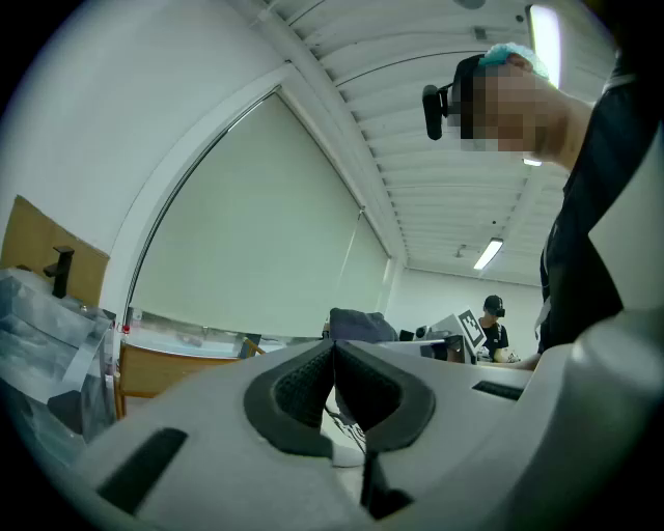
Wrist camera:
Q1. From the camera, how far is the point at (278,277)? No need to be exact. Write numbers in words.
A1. one hundred twenty-one centimetres

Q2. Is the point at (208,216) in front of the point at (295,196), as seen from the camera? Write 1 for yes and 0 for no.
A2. 1

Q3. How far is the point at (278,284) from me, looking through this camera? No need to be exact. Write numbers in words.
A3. one hundred twenty-one centimetres

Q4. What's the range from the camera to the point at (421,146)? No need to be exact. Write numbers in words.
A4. one hundred forty-five centimetres

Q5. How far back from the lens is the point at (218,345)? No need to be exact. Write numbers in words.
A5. one hundred one centimetres

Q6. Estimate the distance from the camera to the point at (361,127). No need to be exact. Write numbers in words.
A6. one hundred fifty-one centimetres

